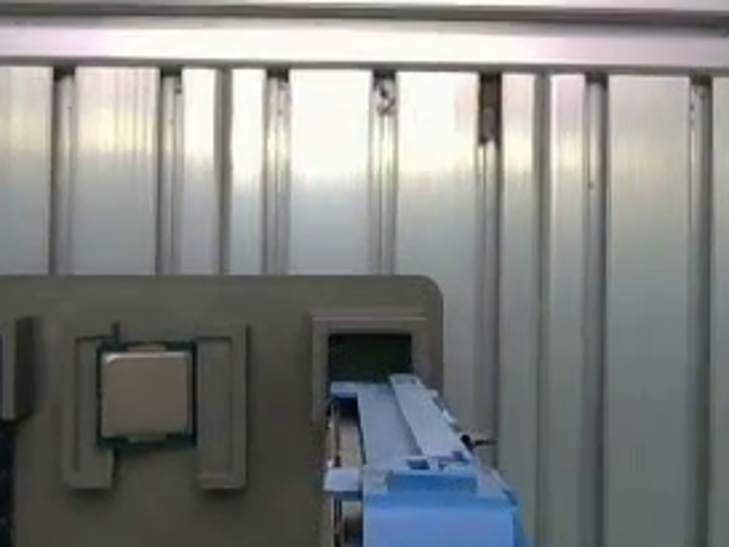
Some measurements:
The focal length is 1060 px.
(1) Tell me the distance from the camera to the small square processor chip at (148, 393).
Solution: About 38 cm from the camera.
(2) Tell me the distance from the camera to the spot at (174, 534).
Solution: About 39 cm from the camera.
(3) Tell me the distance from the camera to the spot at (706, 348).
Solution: About 40 cm from the camera.
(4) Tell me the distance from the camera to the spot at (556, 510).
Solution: About 40 cm from the camera.
